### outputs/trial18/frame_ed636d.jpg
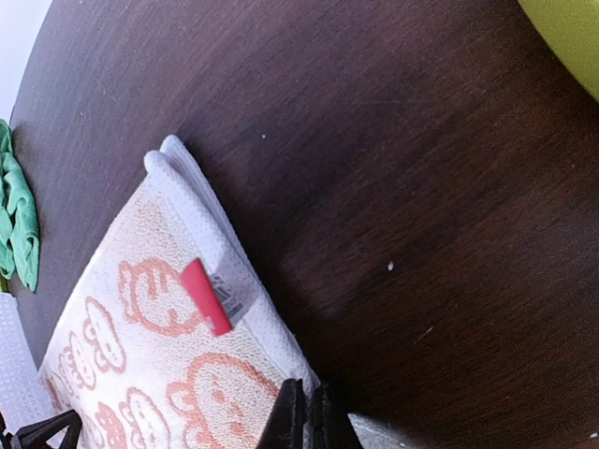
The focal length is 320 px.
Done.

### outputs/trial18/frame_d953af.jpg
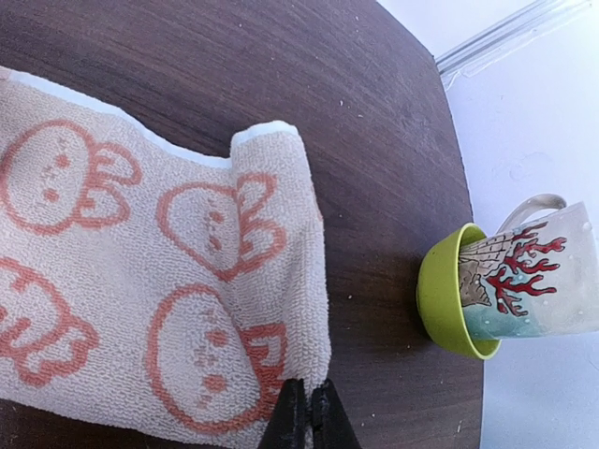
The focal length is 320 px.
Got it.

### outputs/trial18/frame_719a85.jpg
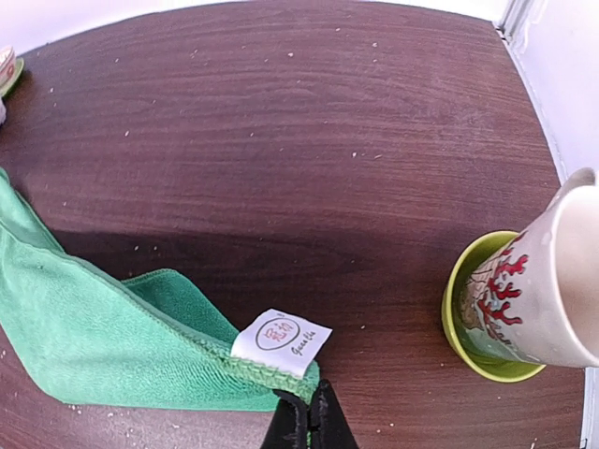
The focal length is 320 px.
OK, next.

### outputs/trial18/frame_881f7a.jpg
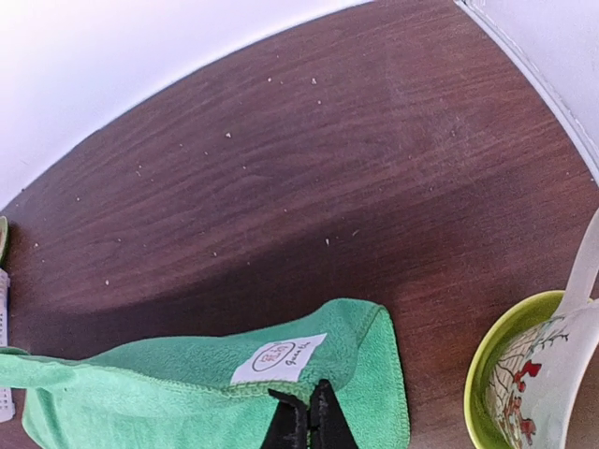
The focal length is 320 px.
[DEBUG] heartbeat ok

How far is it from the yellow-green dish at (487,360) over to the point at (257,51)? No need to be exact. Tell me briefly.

Close to 0.42 meters.

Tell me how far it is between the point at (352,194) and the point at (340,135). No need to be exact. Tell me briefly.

It comes to 0.06 meters.

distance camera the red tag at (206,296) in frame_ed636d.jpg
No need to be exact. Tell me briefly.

Estimated at 0.11 meters.

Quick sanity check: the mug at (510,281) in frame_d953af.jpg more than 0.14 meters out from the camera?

yes

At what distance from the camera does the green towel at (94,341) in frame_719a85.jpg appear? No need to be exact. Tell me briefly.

Approximately 0.21 meters.

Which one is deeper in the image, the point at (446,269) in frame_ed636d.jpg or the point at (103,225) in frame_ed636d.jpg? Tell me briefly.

The point at (103,225) in frame_ed636d.jpg is further away.

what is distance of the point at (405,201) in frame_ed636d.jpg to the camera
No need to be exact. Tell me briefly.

Looks like 0.08 meters.

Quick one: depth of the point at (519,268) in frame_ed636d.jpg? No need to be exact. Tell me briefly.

Depth: 0.06 meters.

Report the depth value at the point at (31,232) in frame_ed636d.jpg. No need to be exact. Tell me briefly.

Roughly 0.23 meters.

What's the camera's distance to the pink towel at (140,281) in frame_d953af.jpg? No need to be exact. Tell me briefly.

Its depth is about 0.10 meters.

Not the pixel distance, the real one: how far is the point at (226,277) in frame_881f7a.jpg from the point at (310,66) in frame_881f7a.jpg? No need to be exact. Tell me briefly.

Roughly 0.25 meters.

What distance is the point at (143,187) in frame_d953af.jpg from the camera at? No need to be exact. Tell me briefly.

0.12 meters.

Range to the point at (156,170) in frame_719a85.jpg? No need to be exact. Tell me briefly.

About 0.31 meters.

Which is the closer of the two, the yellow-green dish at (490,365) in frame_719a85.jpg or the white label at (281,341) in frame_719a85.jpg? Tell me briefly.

The nearer one is the white label.

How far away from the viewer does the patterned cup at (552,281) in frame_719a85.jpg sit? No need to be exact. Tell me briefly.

I'd estimate 0.10 meters.

